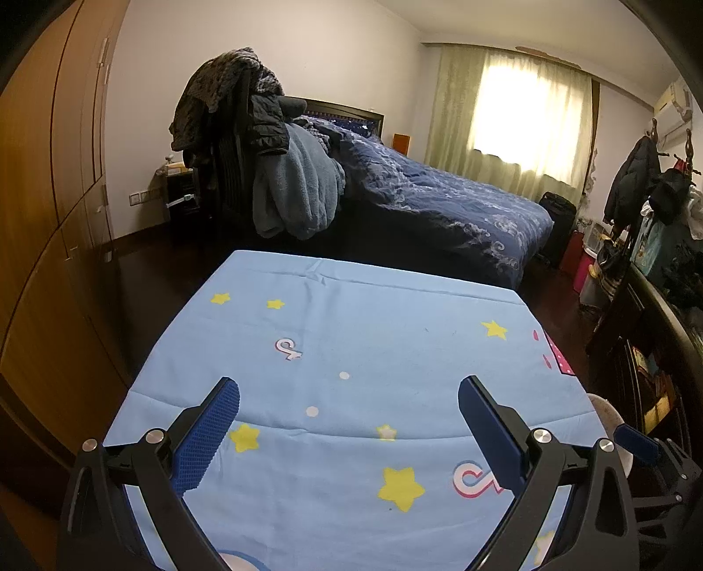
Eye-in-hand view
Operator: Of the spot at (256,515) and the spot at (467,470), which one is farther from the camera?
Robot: the spot at (467,470)
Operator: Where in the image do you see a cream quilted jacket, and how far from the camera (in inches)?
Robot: I don't see the cream quilted jacket anywhere in the frame.
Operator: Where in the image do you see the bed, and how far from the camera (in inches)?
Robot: (462,207), 30.7 inches
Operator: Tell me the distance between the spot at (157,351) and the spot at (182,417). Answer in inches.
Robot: Best guess: 9.2 inches.
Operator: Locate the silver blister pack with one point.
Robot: I can't spot any silver blister pack.
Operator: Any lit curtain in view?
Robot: Yes
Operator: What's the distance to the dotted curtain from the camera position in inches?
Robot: I don't see any dotted curtain in this image.
